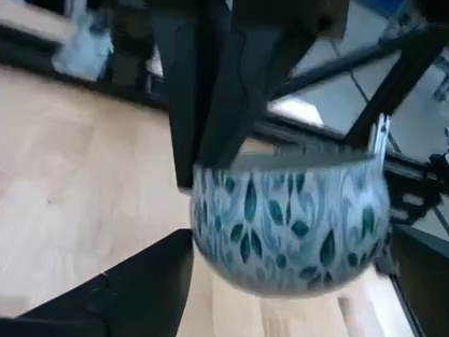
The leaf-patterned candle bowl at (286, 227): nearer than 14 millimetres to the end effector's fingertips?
No.
